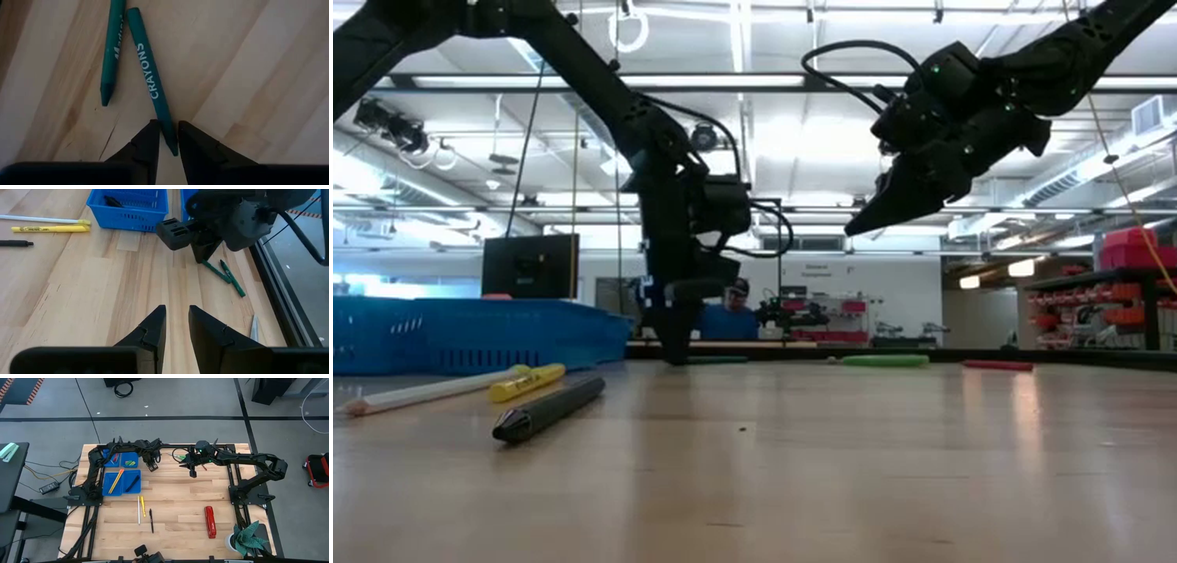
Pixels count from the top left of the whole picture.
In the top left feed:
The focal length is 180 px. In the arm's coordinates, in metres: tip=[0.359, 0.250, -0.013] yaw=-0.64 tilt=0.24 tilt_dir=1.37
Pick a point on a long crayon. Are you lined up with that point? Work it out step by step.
Long crayon: at (149, 81)
Where the gripper would land: (172, 130)
Gap right in the image ≈ -0.013 m
Gap up in the image ≈ 0.030 m
Image right, in the arm's axes = (cos(yaw), sin(yaw)) = (cos(-0.64), sin(-0.64)) = (0.802, -0.597)
Image up, in the arm's axes = (-sin(yaw), cos(yaw)) = (0.597, 0.802)
Move = gap right × image right + gap up × image up = -0.013 × (0.802, -0.597) + 0.030 × (0.597, 0.802) = (0.007, 0.032) m
Goal = tip + move = (0.359, 0.250) + (0.007, 0.032) = (0.366, 0.282) m
Distance to move = √(0.007² + 0.032²) = 0.033 m
Lined up (within 0.02 m)? 0.033 ≥ 0.02, so no
